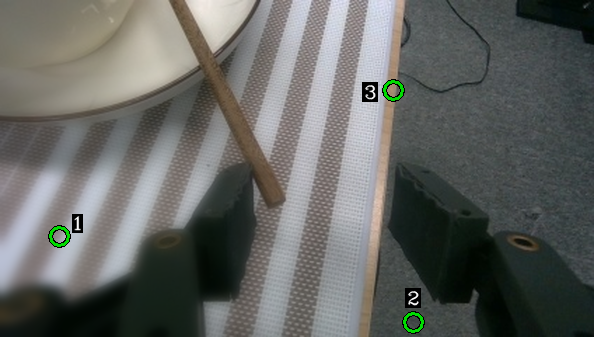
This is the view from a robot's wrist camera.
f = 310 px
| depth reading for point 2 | 721 mm |
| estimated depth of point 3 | 191 mm |
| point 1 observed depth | 131 mm |
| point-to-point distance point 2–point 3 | 709 mm |
